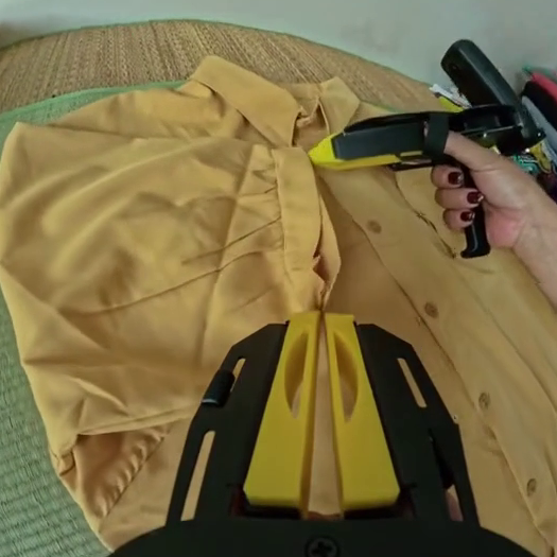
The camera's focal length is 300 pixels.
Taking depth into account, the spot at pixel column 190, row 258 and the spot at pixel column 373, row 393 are 180 millimeters apart.
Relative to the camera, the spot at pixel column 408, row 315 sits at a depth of 267 millimeters.
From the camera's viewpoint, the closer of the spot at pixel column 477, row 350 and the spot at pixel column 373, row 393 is the spot at pixel column 373, row 393.
